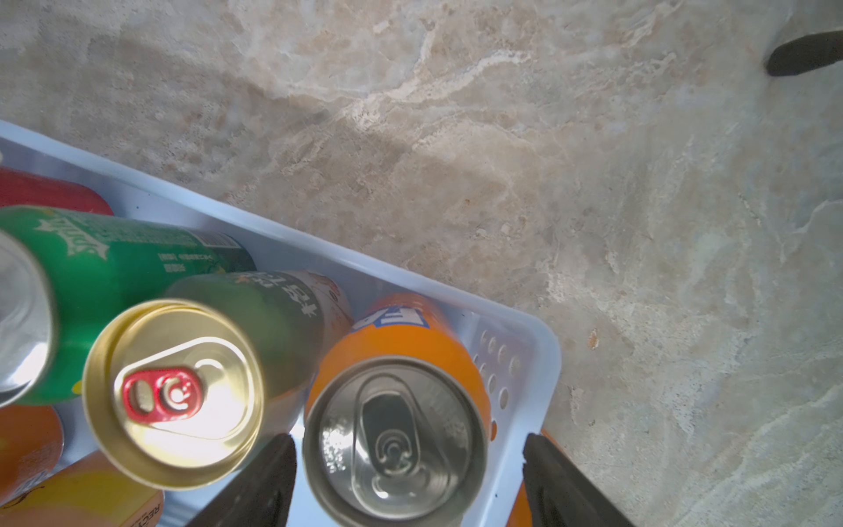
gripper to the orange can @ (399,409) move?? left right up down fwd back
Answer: The move that takes the tool tip to the orange can @ (399,409), in its own frame, is 0.3 centimeters left, 1.7 centimeters up and 0.0 centimeters back.
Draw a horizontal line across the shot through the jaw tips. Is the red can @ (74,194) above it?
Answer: Yes.
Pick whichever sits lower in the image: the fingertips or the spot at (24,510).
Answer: In the image, the spot at (24,510) appears lower than the fingertips.
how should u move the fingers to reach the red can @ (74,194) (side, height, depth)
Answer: The TCP reaches the red can @ (74,194) after a tool-frame translation of 20.4 centimeters left, 5.1 centimeters up and 11.8 centimeters forward.
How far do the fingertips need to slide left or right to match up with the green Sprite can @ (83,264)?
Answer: Centering the tool tip on the green Sprite can @ (83,264) calls for a sideways translation of 10.7 centimeters left.
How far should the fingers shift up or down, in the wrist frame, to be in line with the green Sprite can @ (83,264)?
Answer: The gripper-frame vertical offset from the gripper line to the green Sprite can @ (83,264) comes out to 4.9 centimeters up.
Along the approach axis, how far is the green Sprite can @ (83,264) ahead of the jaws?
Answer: Along the tool axis, the green Sprite can @ (83,264) sits beyond the tool tip by 2.5 centimeters.
